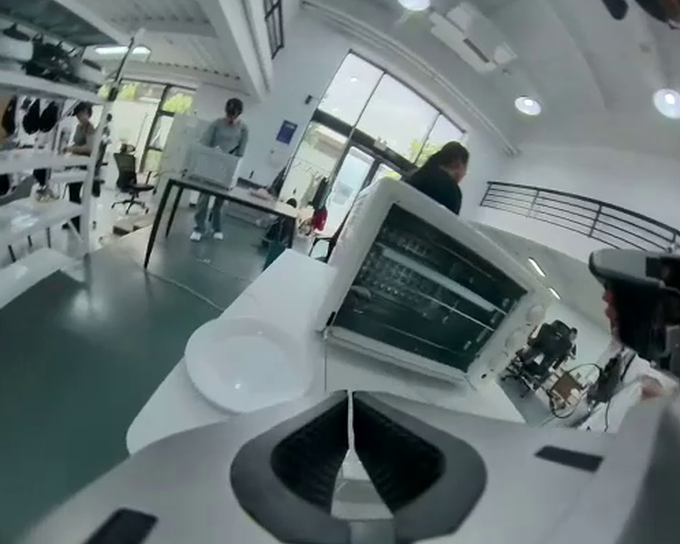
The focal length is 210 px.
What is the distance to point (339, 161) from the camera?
4.578m

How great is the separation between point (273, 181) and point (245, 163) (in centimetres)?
72.9

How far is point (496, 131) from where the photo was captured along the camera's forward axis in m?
4.191

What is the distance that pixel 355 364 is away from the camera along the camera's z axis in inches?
12.38

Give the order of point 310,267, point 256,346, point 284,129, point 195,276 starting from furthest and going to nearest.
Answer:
1. point 284,129
2. point 195,276
3. point 310,267
4. point 256,346

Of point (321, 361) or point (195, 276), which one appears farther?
point (195, 276)

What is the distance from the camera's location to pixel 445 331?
346 millimetres

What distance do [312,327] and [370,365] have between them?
123mm

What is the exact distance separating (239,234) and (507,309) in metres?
3.374

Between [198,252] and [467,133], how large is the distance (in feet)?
21.307

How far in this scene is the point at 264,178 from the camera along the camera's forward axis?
4204 millimetres

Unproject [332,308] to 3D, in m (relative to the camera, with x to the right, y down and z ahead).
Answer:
(-0.012, 0.055, 0.314)

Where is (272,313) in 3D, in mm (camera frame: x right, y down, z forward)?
(-118, 72, 349)

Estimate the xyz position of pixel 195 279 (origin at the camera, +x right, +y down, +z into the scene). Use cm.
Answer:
(-122.1, 4.5, 157.1)

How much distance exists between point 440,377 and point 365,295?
0.800 ft

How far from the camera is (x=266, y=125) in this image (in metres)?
3.845

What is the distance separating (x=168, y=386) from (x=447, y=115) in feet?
22.382

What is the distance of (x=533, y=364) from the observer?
2195 mm

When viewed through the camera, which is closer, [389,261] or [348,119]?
[389,261]

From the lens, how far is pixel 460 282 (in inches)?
11.97

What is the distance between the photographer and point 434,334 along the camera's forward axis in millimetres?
348

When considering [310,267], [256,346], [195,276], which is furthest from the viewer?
[195,276]
